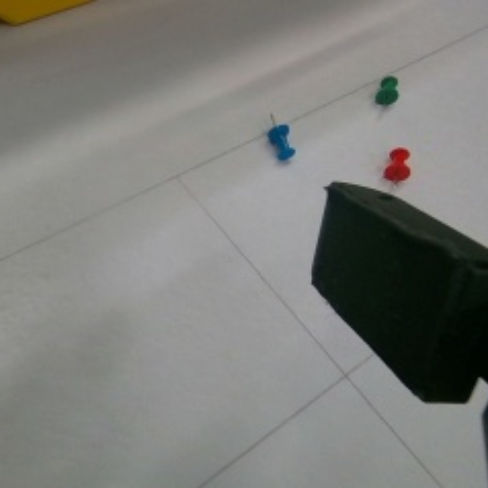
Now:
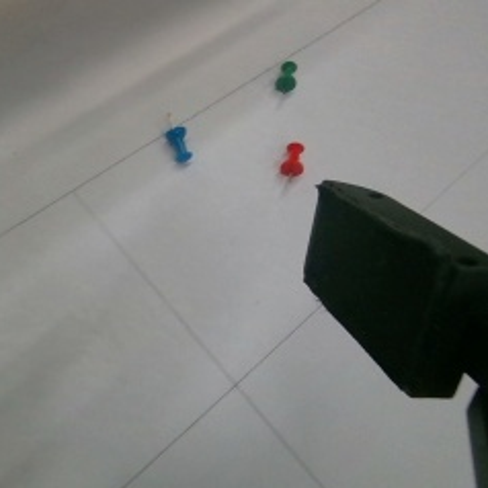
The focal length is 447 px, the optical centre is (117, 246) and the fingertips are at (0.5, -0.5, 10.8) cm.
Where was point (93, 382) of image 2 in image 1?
[173, 370]
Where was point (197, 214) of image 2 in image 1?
[300, 208]
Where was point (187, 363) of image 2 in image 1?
[292, 349]
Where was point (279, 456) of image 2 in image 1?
[395, 454]
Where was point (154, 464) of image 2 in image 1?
[241, 460]
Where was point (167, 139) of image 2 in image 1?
[269, 138]
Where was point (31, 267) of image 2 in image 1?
[133, 241]
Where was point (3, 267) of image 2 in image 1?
[105, 239]
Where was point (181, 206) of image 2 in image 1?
[283, 199]
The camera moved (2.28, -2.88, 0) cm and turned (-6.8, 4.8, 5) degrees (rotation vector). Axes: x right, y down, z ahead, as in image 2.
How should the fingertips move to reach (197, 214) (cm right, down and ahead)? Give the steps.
Match in image 1: (300, 208)
Lens distortion: small
With the camera's turn undone = (300, 208) rotated by (6.8, -4.8, -5) degrees = (254, 142)
Shift in y = 142 - 214 = -72 px
Pixels from centre = 142 - 246 = -104 px
Depth = (focal length * move down - pixels from centre * move ahead) / shift = (447 * (-2.88) - (-104) * 0) / (-72) = (-1287.36 - 0) / (-72) = -1287.36 / (-72) = 17.9 cm
Right of the camera = (x - centre x) * depth / focal length = (197 - 117) * 17.9 / 447 = 3.2 cm
Down from the camera = (y - centre y) * depth / focal length = (214 - 246) * 17.9 / 447 = -1.3 cm
From the fingertips = (right, down, depth) - fingertips = (3.2, -1.3, 17.9) - (0.5, -0.5, 10.8) = (2.7, -0.8, 7.1) cm
Between the fingers? no
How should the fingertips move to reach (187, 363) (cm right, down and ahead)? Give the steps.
Match in image 1: (292, 349)
Lens distortion: small
With the camera's turn undone = (292, 349) rotated by (6.8, -4.8, -5) degrees = (253, 279)
Shift in y = 279 - 363 = -84 px
Pixels from centre = 279 - 246 = 33 px
Depth = (focal length * move down - pixels from centre * move ahead) / shift = (447 * (-2.88) - 33 * 0) / (-84) = (-1287.36 - 0) / (-84) = -1287.36 / (-84) = 15.3 cm
Right of the camera = (x - centre x) * depth / focal length = (187 - 117) * 15.3 / 447 = 2.4 cm
Down from the camera = (y - centre y) * depth / focal length = (363 - 246) * 15.3 / 447 = 4.0 cm
From the fingertips = (right, down, depth) - fingertips = (2.4, 4.0, 15.3) - (0.5, -0.5, 10.8) = (1.9, 4.5, 4.5) cm
Between the fingers? no
